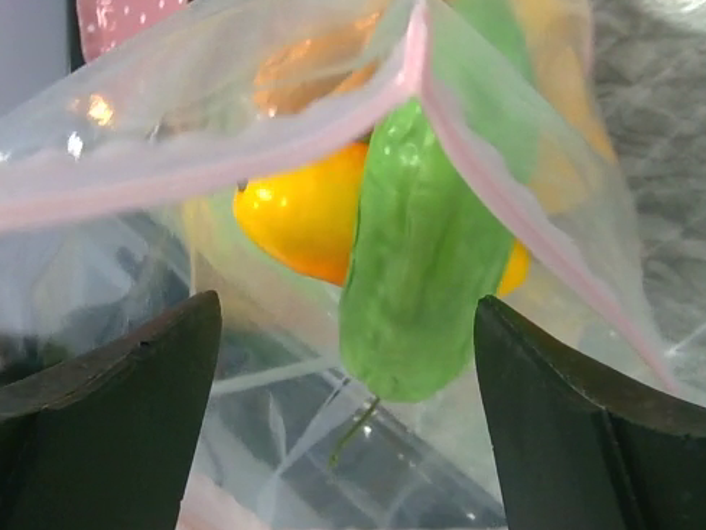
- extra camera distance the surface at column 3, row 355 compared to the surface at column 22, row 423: 3.6 cm
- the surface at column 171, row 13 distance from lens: 47.4 cm
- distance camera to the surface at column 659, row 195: 26.4 cm
